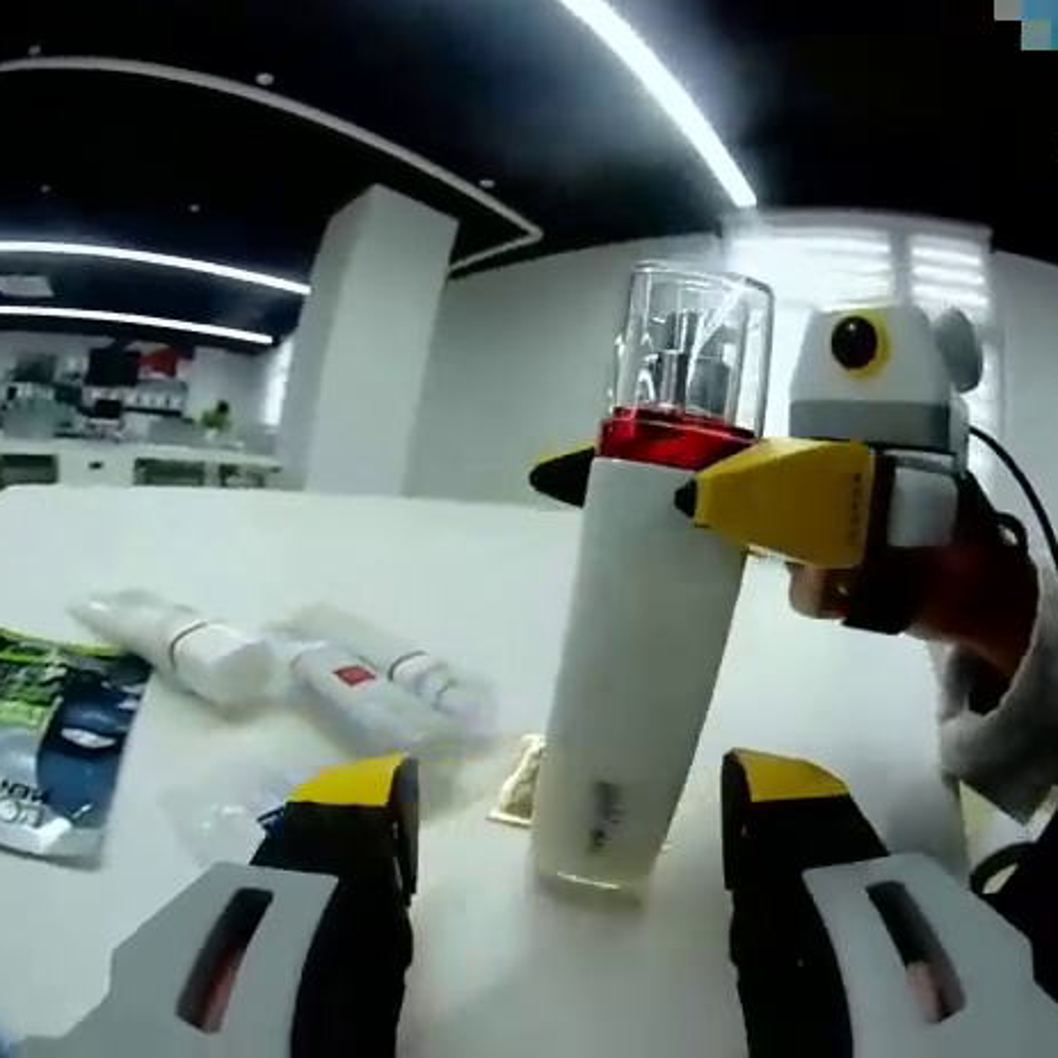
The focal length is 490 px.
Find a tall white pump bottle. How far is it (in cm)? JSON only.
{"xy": [654, 599], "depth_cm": 10.1}
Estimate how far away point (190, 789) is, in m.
0.115
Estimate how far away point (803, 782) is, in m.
0.085
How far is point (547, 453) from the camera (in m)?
3.129
